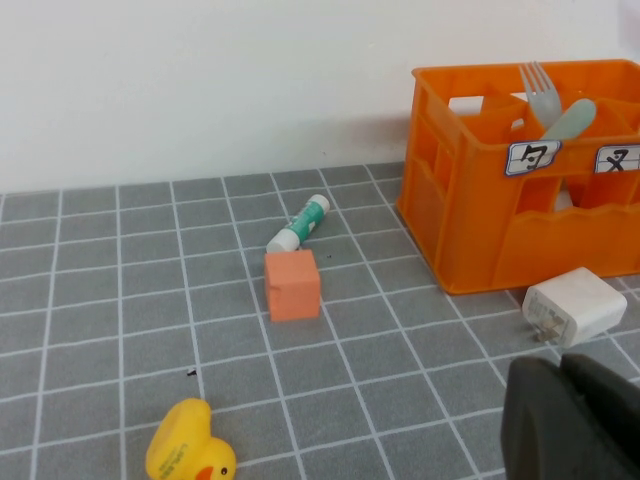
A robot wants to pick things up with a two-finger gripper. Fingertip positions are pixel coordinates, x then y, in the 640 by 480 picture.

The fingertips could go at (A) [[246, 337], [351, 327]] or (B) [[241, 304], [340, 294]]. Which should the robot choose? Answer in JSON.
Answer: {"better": "B", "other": "misses"}

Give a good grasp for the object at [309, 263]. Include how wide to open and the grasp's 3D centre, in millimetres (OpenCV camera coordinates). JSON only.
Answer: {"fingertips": [[252, 298], [328, 291]], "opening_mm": 59, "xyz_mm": [-19, 36, 459]}

